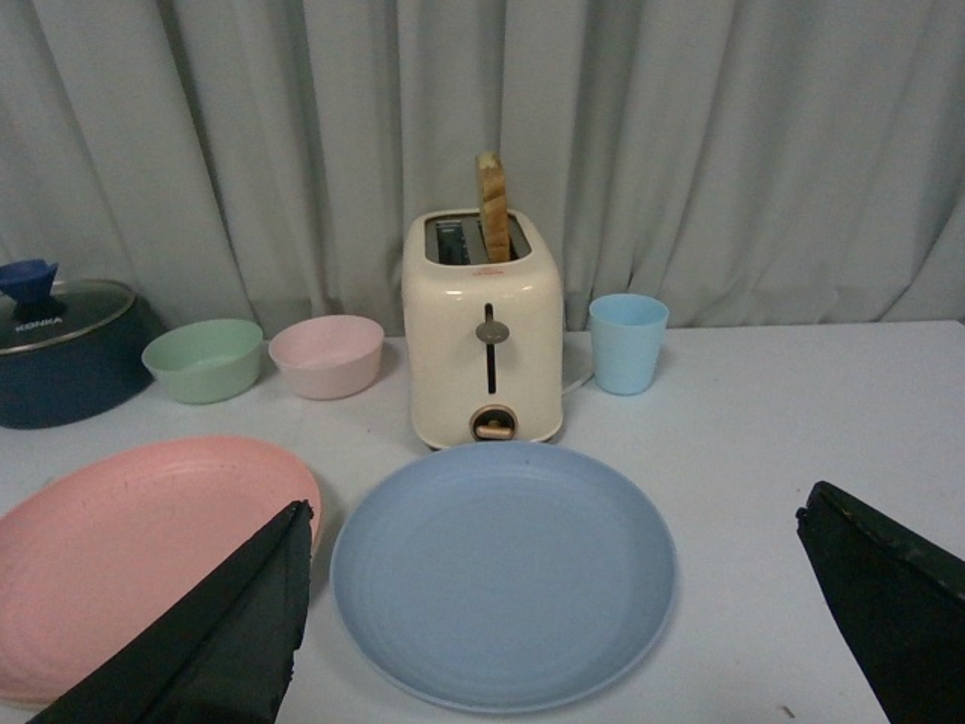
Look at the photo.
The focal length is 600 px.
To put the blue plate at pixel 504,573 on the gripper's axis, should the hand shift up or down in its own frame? down
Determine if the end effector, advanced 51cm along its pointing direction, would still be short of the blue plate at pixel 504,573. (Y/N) N
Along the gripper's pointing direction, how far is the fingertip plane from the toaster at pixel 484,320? 33.3cm
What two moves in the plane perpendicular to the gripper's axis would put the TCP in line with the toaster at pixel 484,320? 0.8cm to the left and 12.4cm down
